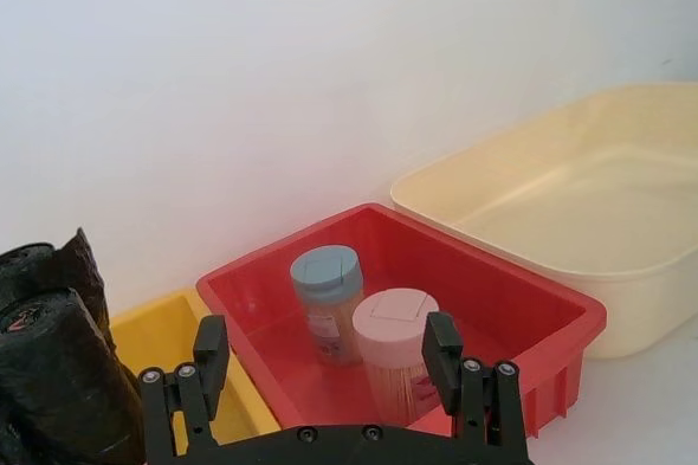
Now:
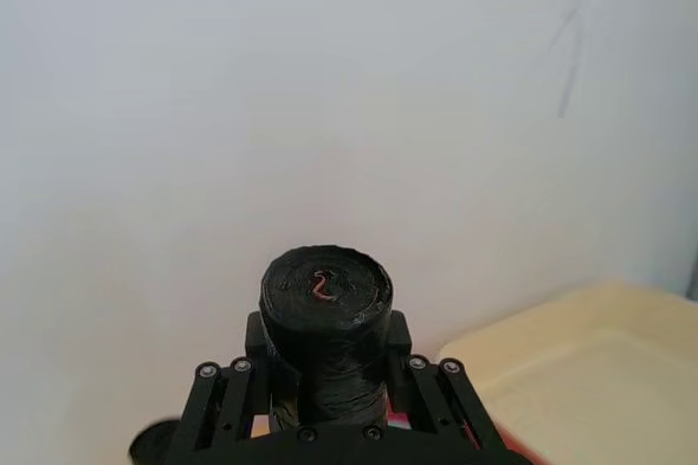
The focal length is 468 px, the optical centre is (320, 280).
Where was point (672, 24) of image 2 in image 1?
out of view
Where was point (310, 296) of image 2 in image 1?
moved
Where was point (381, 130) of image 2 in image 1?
out of view
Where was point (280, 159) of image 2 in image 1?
[126, 13]
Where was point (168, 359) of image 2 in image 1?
hidden
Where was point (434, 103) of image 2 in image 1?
out of view
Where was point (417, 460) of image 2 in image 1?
on the gripper
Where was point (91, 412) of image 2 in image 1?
hidden
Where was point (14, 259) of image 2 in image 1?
out of view
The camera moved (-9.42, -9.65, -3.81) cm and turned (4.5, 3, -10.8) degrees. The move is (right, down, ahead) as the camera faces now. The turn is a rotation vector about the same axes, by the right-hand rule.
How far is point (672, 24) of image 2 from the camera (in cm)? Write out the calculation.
In image 1: out of view, so can't triangulate
Depth: about 56.0 cm
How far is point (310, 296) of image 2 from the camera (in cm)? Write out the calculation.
In image 1: it moved, so can't triangulate
Depth: about 15.7 cm
